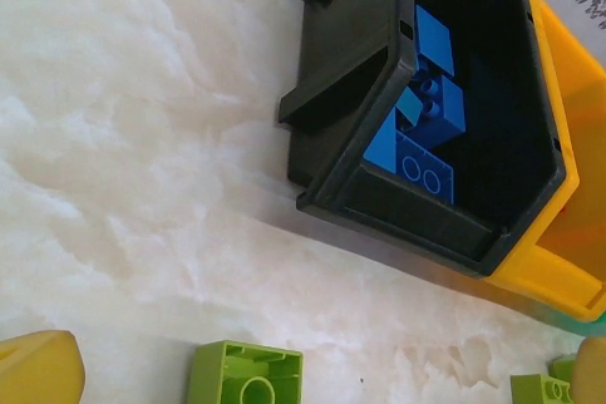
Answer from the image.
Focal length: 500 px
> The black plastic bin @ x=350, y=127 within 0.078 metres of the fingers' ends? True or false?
false
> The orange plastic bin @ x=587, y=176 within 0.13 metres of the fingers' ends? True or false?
false
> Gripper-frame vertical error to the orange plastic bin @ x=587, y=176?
0.077 metres down
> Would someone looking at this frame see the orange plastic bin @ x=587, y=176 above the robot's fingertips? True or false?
true
